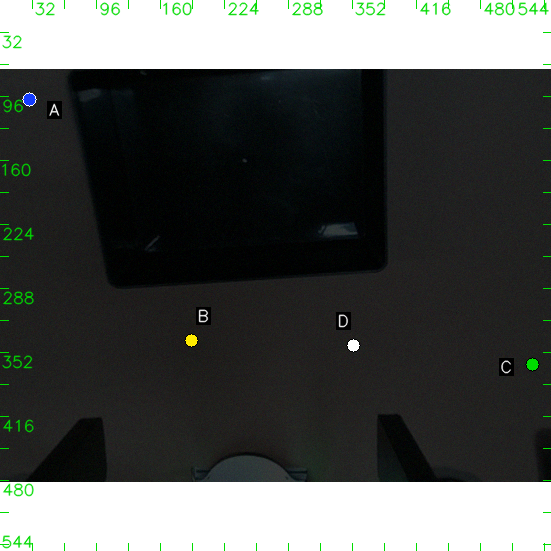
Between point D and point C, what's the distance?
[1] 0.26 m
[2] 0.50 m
1
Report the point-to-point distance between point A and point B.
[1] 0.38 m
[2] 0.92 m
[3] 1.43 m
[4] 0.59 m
1
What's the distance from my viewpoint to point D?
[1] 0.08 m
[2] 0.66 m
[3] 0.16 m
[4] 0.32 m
2
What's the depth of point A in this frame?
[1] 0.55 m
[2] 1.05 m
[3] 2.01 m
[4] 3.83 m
1
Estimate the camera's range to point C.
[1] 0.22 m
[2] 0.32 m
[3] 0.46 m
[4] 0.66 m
4
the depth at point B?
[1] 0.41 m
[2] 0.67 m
2
